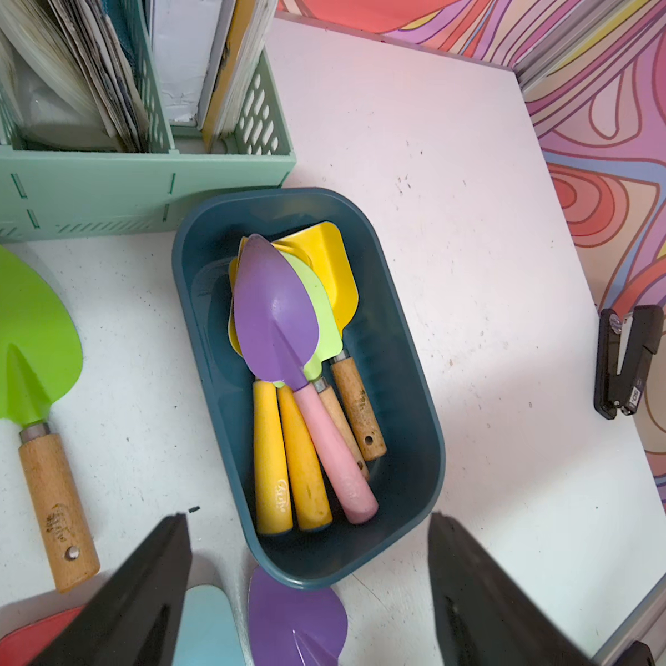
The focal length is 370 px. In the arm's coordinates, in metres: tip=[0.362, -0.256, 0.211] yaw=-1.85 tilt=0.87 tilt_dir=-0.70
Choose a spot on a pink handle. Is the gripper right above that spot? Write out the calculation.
Pink handle: at (275, 306)
Spot straight below the gripper: (186, 481)
Error right in the image ≈ 0.042 m
Error up in the image ≈ 0.111 m
Image right, in the arm's axes = (cos(yaw), sin(yaw)) = (cos(-1.85), sin(-1.85)) = (-0.276, -0.961)
Image up, in the arm's axes = (-sin(yaw), cos(yaw)) = (0.961, -0.276)
Move = error right × image right + error up × image up = 0.042 × (-0.276, -0.961) + 0.111 × (0.961, -0.276) = (0.095, -0.071) m
Target = tip + move = (0.362, -0.256) + (0.095, -0.071) = (0.457, -0.327) m
Length of the move = √(0.095² + (-0.071)²) = 0.119 m
Lined up (within 0.02 m)? 0.119 ≥ 0.02, so no
